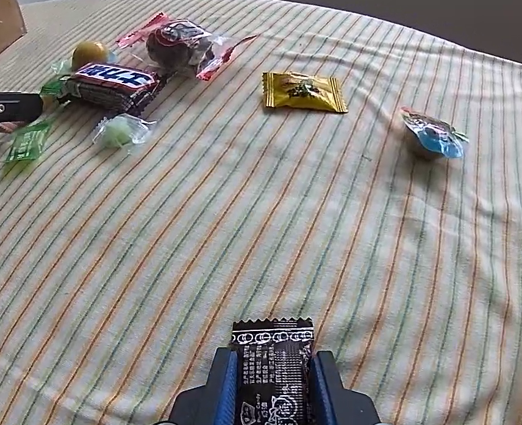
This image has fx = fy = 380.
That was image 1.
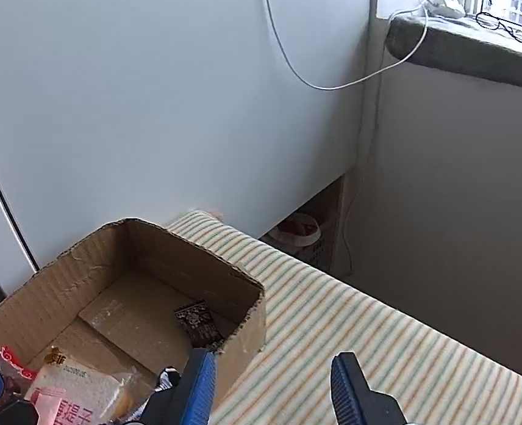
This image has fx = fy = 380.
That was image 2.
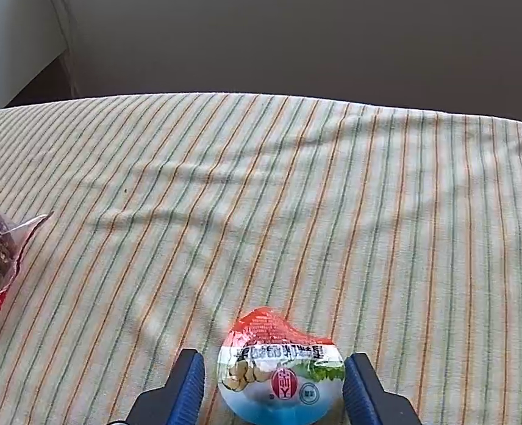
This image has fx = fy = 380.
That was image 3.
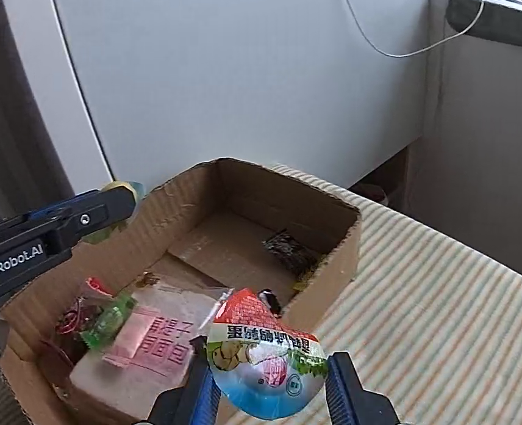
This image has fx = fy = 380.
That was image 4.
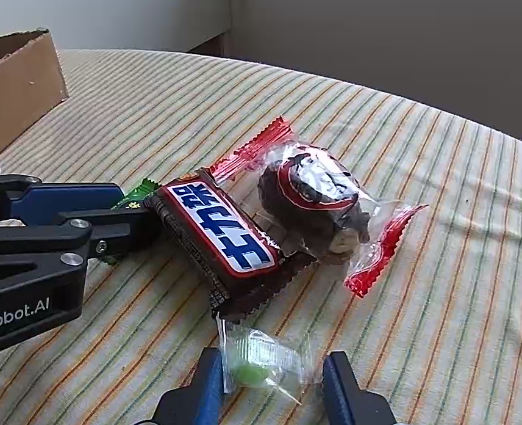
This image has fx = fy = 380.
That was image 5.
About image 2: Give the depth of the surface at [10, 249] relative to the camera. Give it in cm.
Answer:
27.2 cm
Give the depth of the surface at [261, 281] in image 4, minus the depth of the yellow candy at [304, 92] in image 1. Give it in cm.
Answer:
9.6 cm
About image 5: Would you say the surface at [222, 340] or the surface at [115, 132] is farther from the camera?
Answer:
The surface at [115, 132]
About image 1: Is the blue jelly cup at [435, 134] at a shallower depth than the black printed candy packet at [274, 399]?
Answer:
No
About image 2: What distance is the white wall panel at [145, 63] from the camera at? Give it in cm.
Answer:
32.7 cm
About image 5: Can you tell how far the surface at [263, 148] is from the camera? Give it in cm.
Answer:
17.2 cm
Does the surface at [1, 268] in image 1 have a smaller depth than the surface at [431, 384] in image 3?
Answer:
No
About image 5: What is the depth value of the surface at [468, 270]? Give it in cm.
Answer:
14.4 cm
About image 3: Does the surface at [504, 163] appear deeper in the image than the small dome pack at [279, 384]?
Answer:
Yes
